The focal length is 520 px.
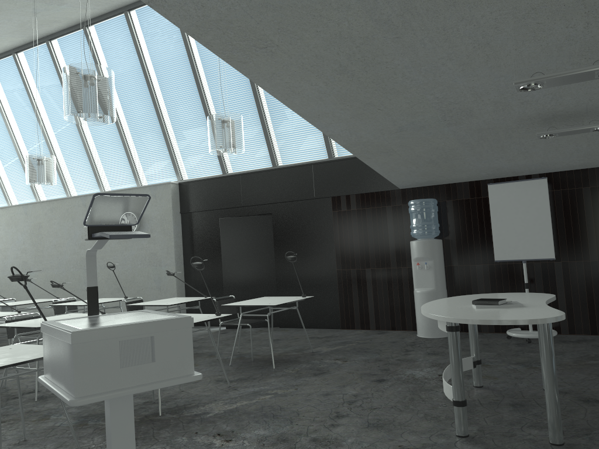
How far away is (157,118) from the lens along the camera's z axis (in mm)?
9019

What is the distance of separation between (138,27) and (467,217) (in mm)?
6095

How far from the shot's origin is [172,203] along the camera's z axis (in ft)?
29.7

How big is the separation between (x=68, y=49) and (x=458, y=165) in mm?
7285

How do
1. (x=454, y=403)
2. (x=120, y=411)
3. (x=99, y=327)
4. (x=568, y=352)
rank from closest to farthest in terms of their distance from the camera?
1. (x=99, y=327)
2. (x=120, y=411)
3. (x=454, y=403)
4. (x=568, y=352)

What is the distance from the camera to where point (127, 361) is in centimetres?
214

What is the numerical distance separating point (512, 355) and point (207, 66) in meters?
6.03

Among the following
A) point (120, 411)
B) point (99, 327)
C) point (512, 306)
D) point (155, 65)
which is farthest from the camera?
point (155, 65)

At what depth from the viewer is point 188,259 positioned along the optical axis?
9102 millimetres

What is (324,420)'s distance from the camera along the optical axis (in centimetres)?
366

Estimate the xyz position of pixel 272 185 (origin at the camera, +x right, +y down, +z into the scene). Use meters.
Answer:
(-0.43, -0.63, 8.29)

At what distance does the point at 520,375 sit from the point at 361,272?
127 inches

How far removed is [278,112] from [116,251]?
13.6ft

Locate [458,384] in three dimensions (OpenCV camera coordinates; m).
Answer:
(0.98, 0.98, 3.19)

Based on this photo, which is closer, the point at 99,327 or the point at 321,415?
the point at 99,327

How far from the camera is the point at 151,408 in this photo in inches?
165

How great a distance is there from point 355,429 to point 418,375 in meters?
1.48

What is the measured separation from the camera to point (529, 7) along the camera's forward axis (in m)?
3.13

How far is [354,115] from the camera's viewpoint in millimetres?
4760

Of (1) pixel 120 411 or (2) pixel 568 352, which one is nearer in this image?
(1) pixel 120 411

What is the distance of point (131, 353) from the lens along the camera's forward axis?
2155 mm

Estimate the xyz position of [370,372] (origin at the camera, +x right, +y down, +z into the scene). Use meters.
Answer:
(0.68, 1.42, 4.98)

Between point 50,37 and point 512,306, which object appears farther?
point 50,37
